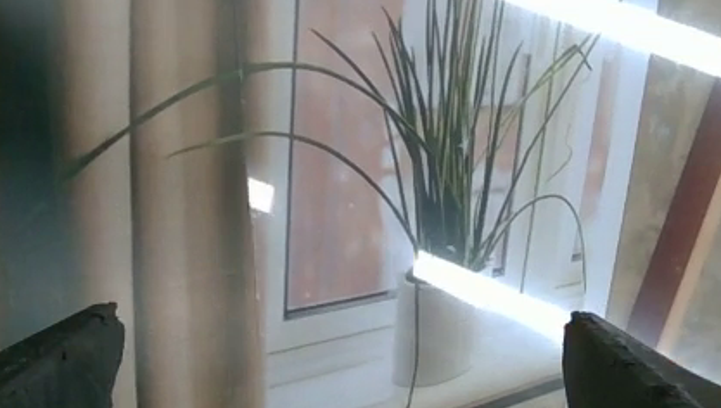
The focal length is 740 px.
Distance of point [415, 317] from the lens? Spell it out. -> two hundred ninety-two millimetres
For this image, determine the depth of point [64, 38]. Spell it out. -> one hundred ninety-six millimetres
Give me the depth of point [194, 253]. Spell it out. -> two hundred thirty-two millimetres
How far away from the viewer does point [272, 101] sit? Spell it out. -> two hundred thirty-two millimetres
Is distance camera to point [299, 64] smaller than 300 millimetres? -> yep
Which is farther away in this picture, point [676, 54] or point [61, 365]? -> point [676, 54]
